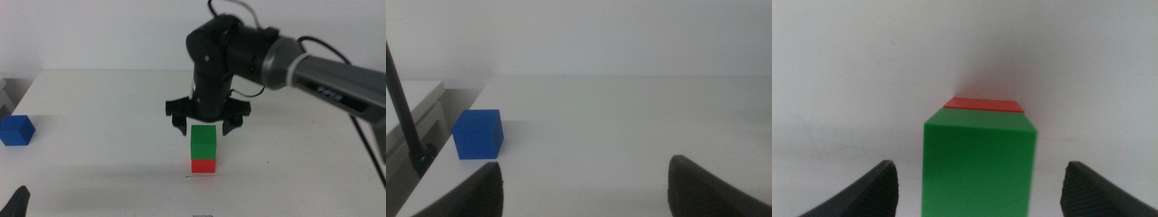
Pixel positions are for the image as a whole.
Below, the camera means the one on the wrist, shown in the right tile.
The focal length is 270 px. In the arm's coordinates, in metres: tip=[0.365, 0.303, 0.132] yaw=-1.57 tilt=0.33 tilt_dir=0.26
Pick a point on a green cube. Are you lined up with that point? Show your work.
Green cube: at (979, 162)
Going straight down, the gripper lands at: (977, 181)
Offset right in the image ≈ 0.001 m
Offset up in the image ≈ 0.009 m
Image right, in the arm's axes = (cos(yaw), sin(yaw)) = (cos(-1.57), sin(-1.57)) = (0.001, -1.000)
Image up, in the arm's axes = (-sin(yaw), cos(yaw)) = (1.000, 0.001)
Move = offset right * image right + offset up * image up = 0.001 * (0.001, -1.000) + 0.009 * (1.000, 0.001) = (0.009, -0.001) m
New position = tip + move = (0.365, 0.303) + (0.009, -0.001) = (0.374, 0.302) m
Length of the move = sqrt(0.009^2 + (-0.001)^2) = 0.009 m
Lined up (within 0.02 m)? 0.009 < 0.02, so yes
